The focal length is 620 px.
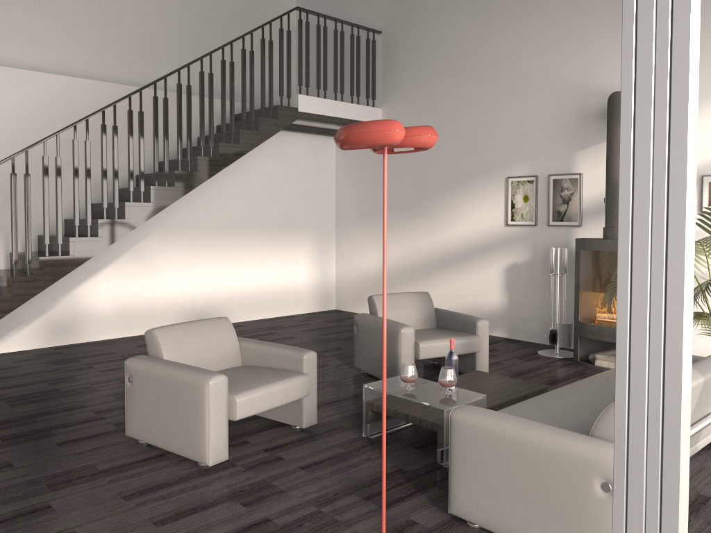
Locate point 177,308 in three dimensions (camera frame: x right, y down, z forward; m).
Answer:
(-2.26, 0.84, 7.82)

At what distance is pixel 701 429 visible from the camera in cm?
301

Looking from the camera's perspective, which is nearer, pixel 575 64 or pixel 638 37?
pixel 638 37

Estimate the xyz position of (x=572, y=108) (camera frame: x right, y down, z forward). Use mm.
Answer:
(2362, -1460, 6697)

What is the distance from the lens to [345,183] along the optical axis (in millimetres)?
9408

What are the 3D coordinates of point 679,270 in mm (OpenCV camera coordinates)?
(721, 62, 1370)

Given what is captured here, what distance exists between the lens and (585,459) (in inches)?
94.5

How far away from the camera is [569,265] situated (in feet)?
22.2

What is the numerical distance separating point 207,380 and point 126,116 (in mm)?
4853

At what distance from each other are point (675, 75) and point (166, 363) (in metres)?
3.21

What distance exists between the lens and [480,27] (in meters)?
7.55

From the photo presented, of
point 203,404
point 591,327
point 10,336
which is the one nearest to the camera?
point 203,404

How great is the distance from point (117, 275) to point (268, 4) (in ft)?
16.7

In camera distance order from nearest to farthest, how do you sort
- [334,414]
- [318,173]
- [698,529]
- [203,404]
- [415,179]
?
[698,529]
[203,404]
[334,414]
[415,179]
[318,173]

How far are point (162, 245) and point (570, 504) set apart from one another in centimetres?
623

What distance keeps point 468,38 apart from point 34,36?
533cm

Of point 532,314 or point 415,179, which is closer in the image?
point 532,314

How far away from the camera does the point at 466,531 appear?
9.21 feet

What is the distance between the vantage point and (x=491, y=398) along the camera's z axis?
4.05 meters

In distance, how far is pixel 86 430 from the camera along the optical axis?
4.13m

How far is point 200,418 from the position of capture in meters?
3.47

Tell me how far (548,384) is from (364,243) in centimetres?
431

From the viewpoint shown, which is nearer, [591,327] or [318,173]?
[591,327]
